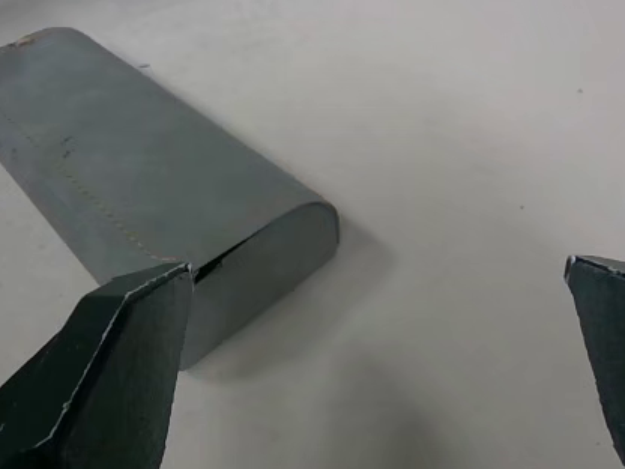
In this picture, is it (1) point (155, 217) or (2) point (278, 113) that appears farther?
(2) point (278, 113)

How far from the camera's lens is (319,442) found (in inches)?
5.20

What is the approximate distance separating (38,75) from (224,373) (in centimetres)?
12.6

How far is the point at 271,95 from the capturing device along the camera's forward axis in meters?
0.221

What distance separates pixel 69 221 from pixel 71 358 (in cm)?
9.7

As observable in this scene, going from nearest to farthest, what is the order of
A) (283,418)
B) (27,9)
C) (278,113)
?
(283,418)
(278,113)
(27,9)

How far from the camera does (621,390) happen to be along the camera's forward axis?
85 mm

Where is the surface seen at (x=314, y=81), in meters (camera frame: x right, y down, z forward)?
(0.001, -0.058, 0.224)

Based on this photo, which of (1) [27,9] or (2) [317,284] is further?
(1) [27,9]

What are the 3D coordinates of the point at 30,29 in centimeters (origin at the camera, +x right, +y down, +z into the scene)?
(-13.8, -10.0, 28.5)

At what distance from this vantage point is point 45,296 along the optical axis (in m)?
0.176

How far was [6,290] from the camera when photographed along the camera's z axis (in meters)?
0.179

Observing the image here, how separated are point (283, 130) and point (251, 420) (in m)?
0.104

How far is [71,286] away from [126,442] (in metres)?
0.117

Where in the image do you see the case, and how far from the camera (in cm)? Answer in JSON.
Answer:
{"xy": [140, 197], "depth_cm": 15.0}

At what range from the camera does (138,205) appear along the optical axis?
14.8 cm

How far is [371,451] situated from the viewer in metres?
0.129

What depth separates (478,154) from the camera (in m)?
0.187
